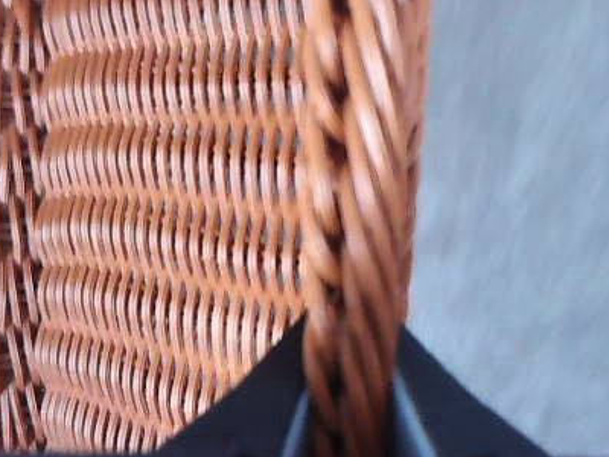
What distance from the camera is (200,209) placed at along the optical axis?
0.202 meters

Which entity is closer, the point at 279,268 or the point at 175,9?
the point at 279,268

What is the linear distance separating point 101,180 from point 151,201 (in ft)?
0.079

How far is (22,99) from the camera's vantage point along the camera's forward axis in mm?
250

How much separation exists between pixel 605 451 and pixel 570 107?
123 millimetres

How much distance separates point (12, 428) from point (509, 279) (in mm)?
186

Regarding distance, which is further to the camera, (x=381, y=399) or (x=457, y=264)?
(x=457, y=264)

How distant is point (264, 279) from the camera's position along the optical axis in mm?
188

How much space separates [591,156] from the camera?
9.61 inches

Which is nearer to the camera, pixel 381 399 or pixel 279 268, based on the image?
pixel 381 399

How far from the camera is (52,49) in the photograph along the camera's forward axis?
247mm

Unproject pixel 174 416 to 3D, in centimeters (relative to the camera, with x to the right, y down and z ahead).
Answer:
(-3.8, 5.5, 21.0)

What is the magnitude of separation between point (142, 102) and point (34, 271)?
0.082m

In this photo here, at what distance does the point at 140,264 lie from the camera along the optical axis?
0.218 m

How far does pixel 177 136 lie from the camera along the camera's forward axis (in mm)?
207

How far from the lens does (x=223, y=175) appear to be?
0.195m

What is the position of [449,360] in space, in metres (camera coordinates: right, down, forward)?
(0.056, 0.051, 0.263)

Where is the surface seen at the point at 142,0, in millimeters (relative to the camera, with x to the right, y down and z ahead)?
(-51, -72, 217)

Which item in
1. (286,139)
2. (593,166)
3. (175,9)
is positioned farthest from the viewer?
(593,166)

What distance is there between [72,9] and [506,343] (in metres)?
0.194

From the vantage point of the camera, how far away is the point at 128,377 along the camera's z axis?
0.726 ft

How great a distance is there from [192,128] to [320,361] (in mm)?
118

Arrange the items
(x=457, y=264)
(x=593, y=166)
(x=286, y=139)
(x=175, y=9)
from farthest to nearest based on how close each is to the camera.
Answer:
(x=457, y=264) → (x=593, y=166) → (x=175, y=9) → (x=286, y=139)
